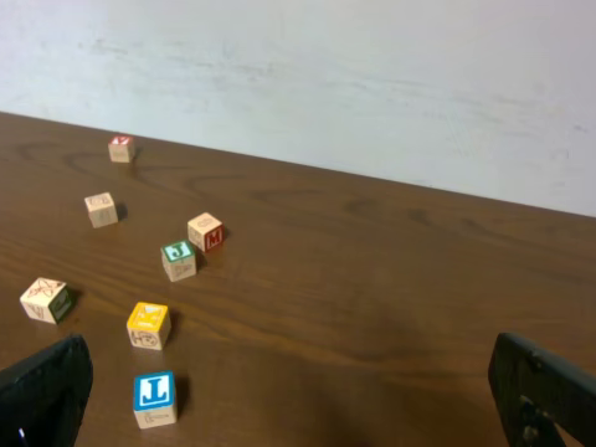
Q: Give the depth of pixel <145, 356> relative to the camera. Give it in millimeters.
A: ~367 millimeters.
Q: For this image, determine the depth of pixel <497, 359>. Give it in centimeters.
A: ~9.7 centimeters.
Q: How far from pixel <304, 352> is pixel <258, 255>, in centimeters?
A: ~13.9 centimeters.
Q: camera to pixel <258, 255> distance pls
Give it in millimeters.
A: ~484 millimeters.
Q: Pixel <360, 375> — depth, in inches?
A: ~14.8 inches.
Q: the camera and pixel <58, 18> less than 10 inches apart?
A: No.
